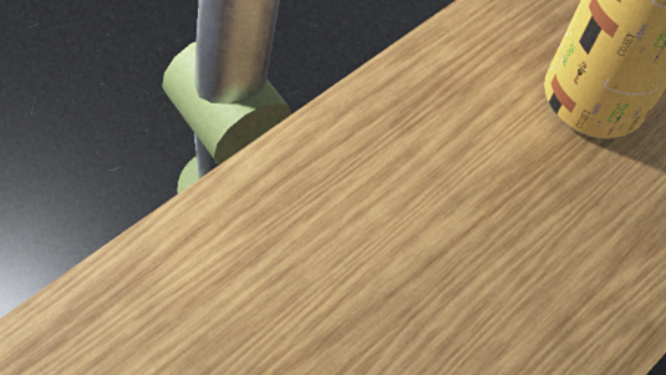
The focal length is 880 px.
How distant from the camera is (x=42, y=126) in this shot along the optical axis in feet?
2.529

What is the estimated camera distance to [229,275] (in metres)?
0.373

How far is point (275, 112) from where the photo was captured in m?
0.599

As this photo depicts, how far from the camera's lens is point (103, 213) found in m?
0.734

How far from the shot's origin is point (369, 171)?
1.328 ft

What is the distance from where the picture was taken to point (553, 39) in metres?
0.456

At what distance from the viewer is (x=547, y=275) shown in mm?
385

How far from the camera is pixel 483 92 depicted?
1.424 ft
